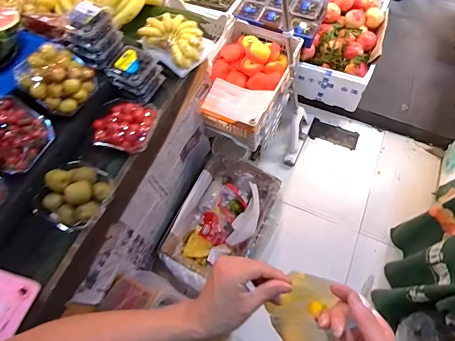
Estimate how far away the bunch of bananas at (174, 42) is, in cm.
101.3
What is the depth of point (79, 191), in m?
0.743
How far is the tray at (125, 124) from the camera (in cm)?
85.5
